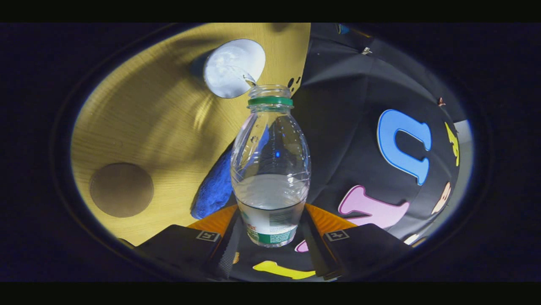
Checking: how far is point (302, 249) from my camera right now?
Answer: I'd estimate 348 mm.
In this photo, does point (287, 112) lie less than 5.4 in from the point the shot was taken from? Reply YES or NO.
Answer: YES
